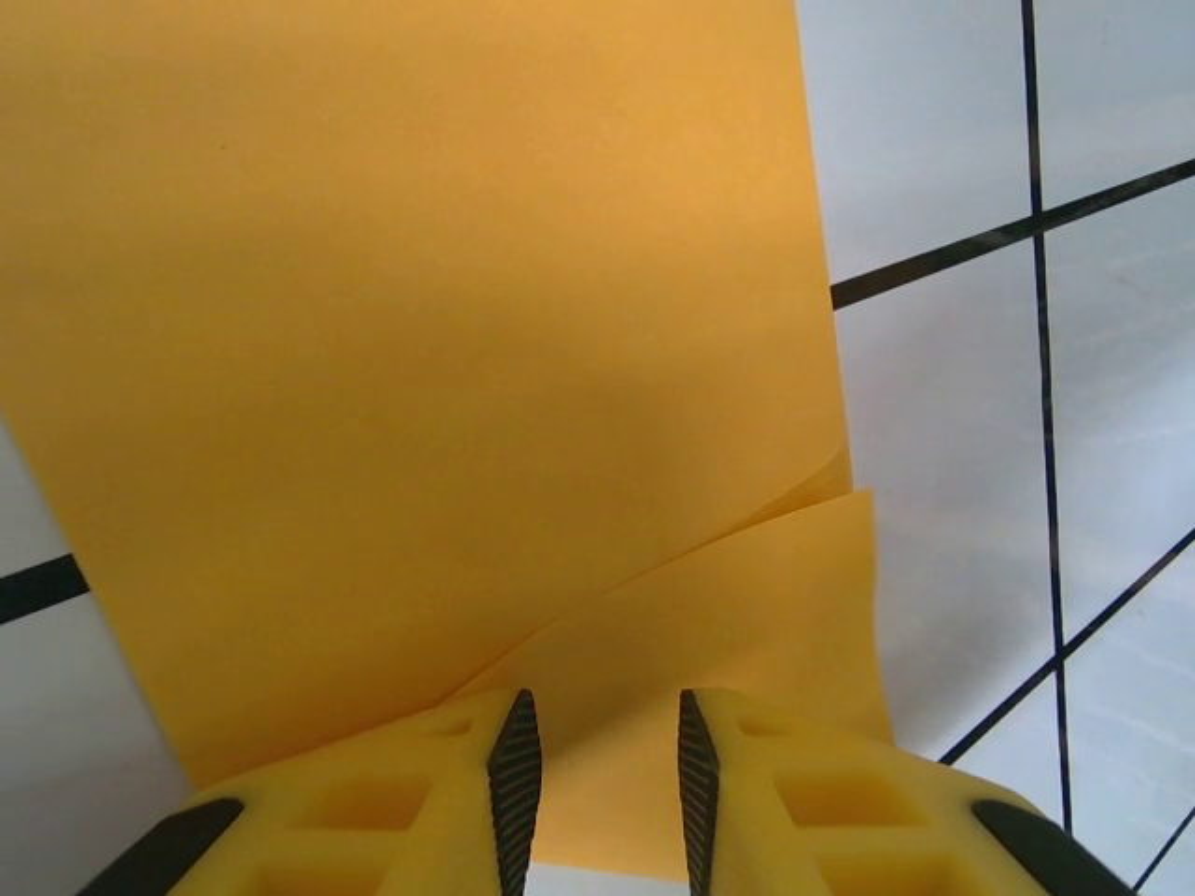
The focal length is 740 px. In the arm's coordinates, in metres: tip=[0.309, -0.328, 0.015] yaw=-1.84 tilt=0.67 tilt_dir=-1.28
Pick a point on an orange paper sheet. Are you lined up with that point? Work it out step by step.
Orange paper sheet: pixel (417, 325)
Going straight down, the gripper lands at: (580, 703)
Error right in the image: about -0.021 m
Error up in the image: about 0.049 m
Image right, in the arm's axes = (cos(yaw), sin(yaw)) = (cos(-1.84), sin(-1.84)) = (-0.266, -0.964)
Image up, in the arm's axes = (-sin(yaw), cos(yaw)) = (0.964, -0.266)
Move = error right * image right + error up * image up = -0.021 * (-0.266, -0.964) + 0.049 * (0.964, -0.266) = (0.053, 0.007) m
New position = tip + move = (0.309, -0.328) + (0.053, 0.007) = (0.362, -0.321) m
Length of the move = sqrt(0.053^2 + 0.007^2) = 0.053 m
Lined up (within 0.02 m)? 0.053 >= 0.02, so no
